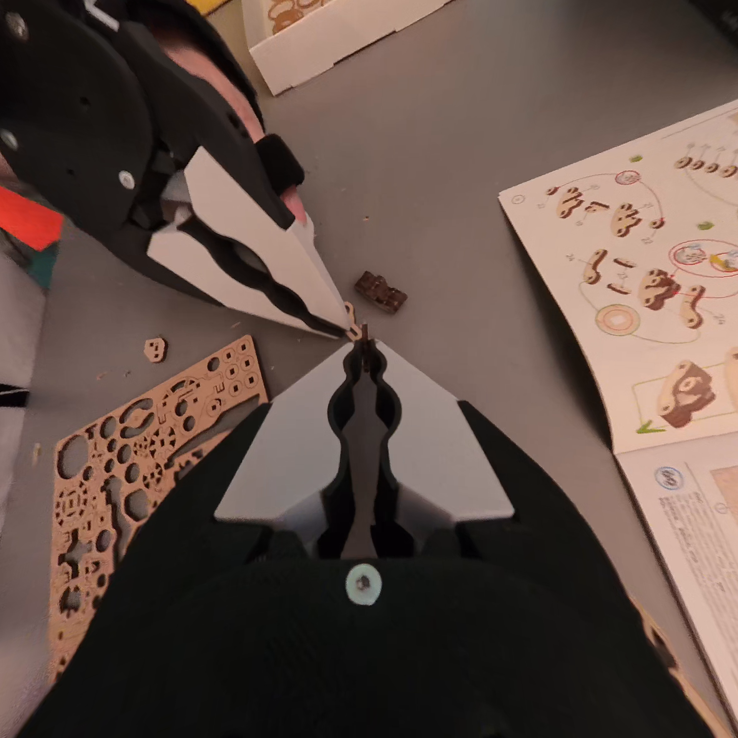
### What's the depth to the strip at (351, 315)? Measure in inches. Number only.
7.2

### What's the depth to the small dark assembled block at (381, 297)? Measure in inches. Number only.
6.8

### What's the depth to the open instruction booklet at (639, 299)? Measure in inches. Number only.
5.1

